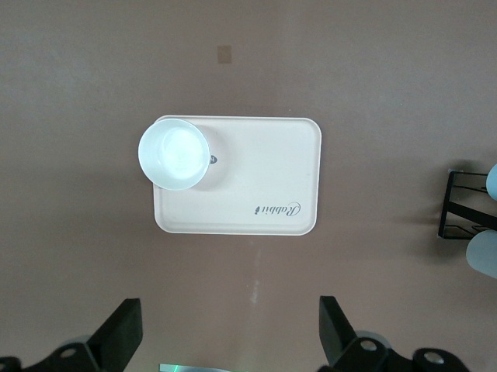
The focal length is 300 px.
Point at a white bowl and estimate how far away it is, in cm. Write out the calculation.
Position in the image: (173, 147)
Edges: (148, 128), (199, 180)
Size in the image = √((199 − 148)² + (180 − 128)²) = 73 px
Real size ≈ 11.9 cm
Depth = focal length × real size ÷ size in the image = 300 × 11.9 ÷ 73 = 48.9 cm
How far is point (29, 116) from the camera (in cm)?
54.3
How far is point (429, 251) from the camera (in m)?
0.592
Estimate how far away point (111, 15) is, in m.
0.510
